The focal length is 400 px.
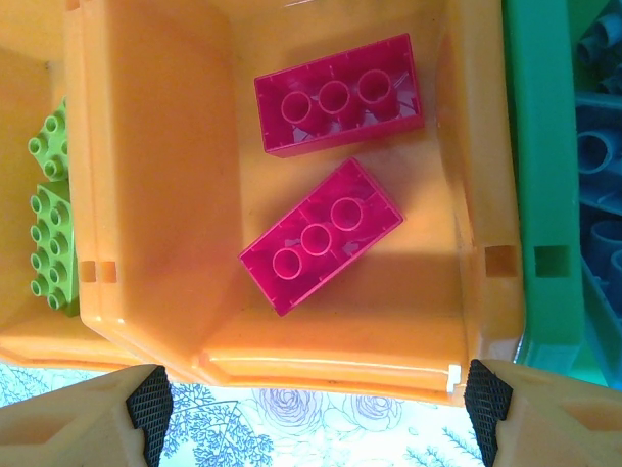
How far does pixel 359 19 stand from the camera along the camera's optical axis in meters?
0.171

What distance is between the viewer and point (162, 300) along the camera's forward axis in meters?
0.140

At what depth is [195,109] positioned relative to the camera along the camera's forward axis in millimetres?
162

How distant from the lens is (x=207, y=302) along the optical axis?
165mm

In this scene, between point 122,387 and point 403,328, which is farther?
point 403,328

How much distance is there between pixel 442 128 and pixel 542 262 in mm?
75

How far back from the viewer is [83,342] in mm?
180

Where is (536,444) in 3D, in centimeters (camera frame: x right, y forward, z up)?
(3.8, 6.7, -3.5)

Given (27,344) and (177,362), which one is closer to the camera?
(177,362)

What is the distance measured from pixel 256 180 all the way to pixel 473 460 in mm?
156

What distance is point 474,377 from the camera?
90 mm

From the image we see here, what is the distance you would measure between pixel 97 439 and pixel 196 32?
0.155m

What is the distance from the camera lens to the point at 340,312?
174mm

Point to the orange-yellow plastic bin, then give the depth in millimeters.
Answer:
(157, 188), 140 millimeters

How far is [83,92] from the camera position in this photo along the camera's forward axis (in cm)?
12.6

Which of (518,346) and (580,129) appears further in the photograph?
(580,129)

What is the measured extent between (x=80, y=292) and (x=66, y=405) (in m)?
0.069

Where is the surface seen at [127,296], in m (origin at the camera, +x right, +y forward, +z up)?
(-0.058, 0.127, -0.020)
